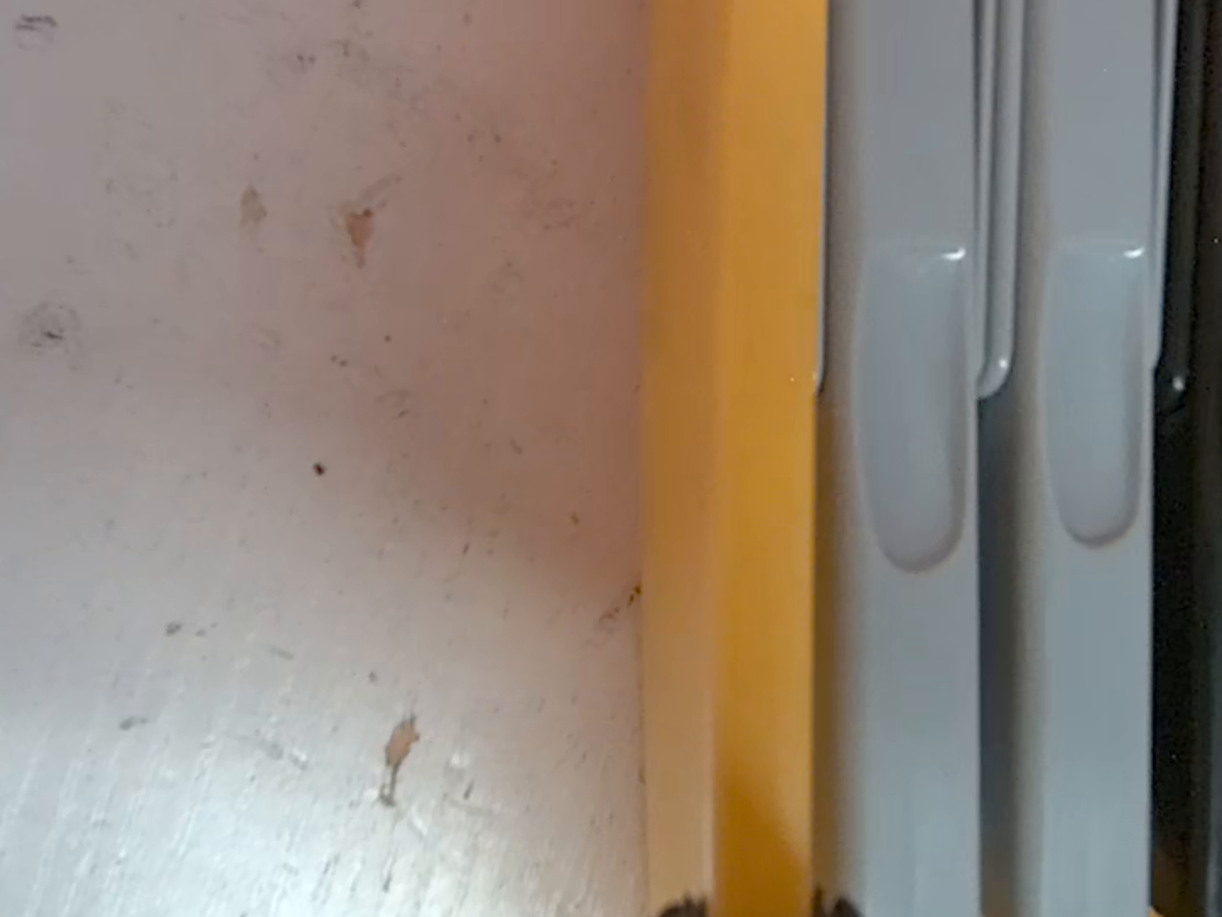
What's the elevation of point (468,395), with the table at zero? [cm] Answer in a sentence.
Point (468,395) is 0.0 cm above the table.

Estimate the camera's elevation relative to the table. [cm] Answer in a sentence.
The camera is 14.4 cm above the table.

